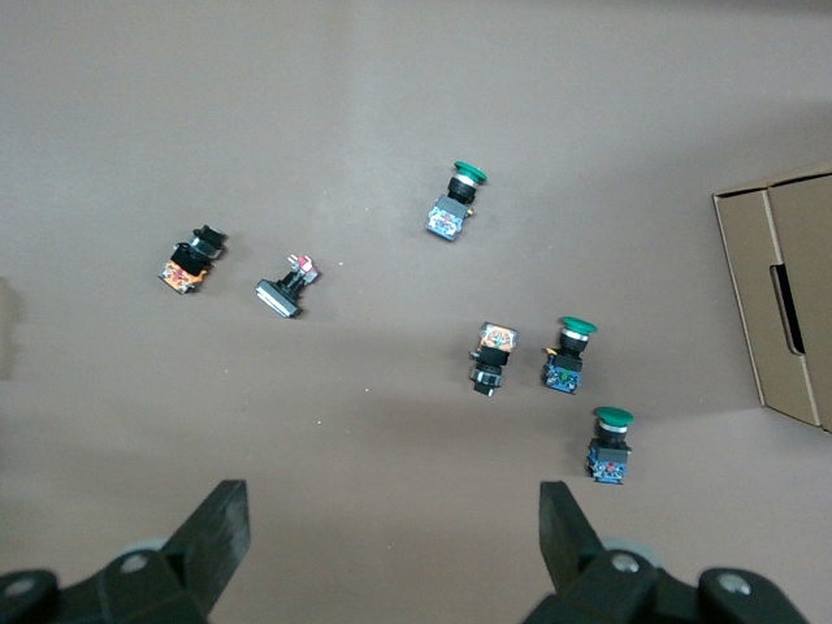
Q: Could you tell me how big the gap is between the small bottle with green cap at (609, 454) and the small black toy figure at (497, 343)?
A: 4.2 in
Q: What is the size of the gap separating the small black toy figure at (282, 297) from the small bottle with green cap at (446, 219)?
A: 4.9 in
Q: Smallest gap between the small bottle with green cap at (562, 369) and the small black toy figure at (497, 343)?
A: 1.3 in
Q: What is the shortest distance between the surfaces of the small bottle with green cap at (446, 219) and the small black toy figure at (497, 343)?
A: 3.7 in
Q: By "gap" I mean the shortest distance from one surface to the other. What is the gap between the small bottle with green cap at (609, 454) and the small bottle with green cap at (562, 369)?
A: 1.3 in
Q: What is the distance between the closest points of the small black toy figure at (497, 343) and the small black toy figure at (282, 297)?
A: 7.2 in
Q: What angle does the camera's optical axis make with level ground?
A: 84°
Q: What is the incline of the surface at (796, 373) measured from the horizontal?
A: 90°
